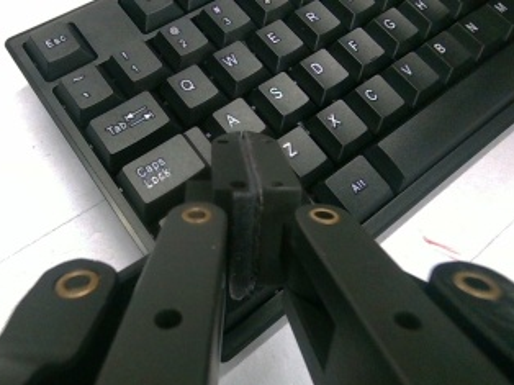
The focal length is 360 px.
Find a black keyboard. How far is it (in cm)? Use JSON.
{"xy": [383, 84], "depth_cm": 12.3}
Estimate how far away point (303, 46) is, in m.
0.127
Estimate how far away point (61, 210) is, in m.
0.121
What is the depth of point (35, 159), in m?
0.126
